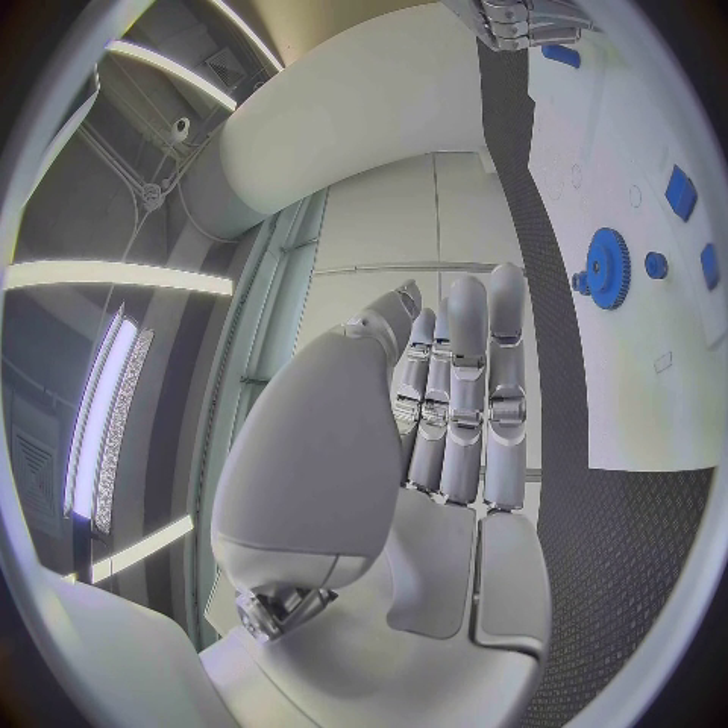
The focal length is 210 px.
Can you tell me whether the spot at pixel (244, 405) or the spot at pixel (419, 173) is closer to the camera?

spot at pixel (419, 173)

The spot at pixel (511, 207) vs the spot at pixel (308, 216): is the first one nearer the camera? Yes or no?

yes

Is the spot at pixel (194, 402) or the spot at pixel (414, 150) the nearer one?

spot at pixel (414, 150)

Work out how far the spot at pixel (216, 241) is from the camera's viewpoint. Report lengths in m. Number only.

1.55

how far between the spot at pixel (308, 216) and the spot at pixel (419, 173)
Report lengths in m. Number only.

1.27

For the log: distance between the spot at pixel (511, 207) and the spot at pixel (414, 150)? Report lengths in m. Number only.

0.95

